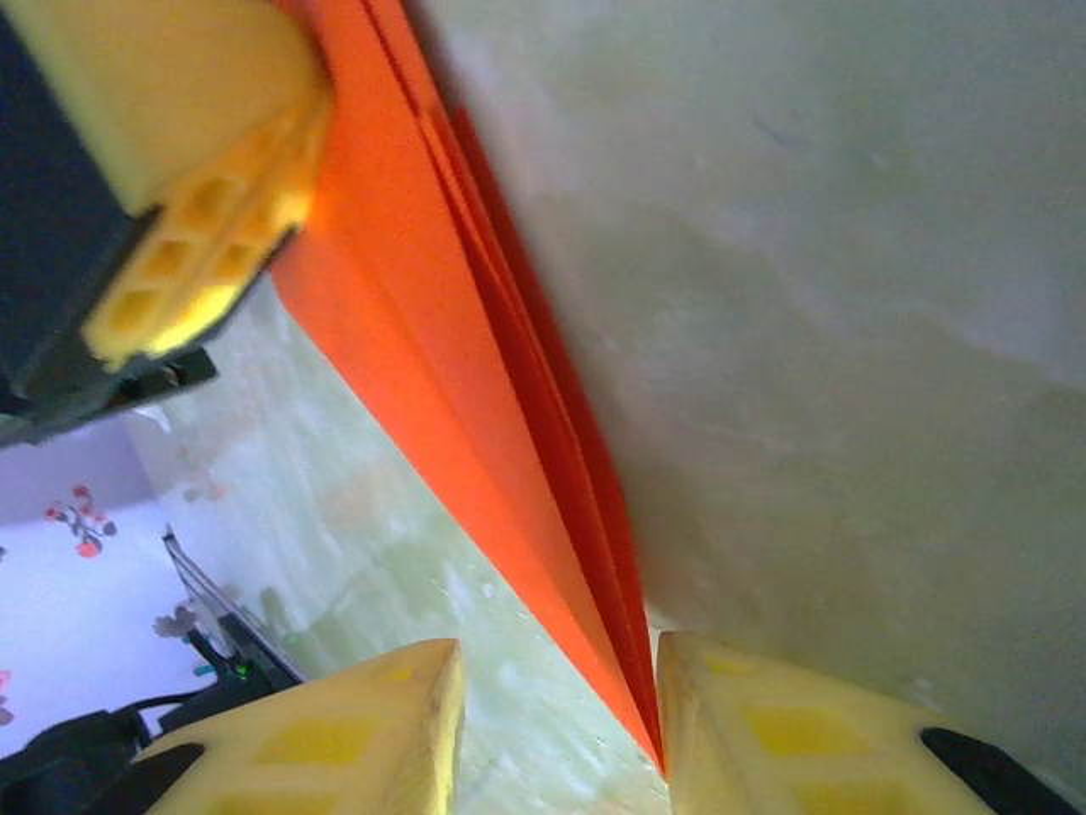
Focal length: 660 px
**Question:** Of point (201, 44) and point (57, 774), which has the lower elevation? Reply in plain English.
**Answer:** Point (201, 44) is lower.

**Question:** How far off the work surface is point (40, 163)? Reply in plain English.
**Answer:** It's 0.045 m up.

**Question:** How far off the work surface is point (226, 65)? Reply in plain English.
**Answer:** Its height is 0.019 m.

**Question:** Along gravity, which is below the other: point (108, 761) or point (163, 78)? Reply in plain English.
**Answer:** Point (163, 78) is lower.

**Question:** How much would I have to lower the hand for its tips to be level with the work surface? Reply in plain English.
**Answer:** The drop is 0.017 m.

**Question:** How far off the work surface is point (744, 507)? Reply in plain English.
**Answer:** Its height is 0.000 m.

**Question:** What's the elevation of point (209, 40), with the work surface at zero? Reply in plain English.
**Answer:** Its height is 0.020 m.

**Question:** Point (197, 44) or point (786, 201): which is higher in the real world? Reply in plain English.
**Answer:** It's point (197, 44).

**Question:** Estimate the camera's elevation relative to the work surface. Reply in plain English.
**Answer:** It's 0.060 m up.

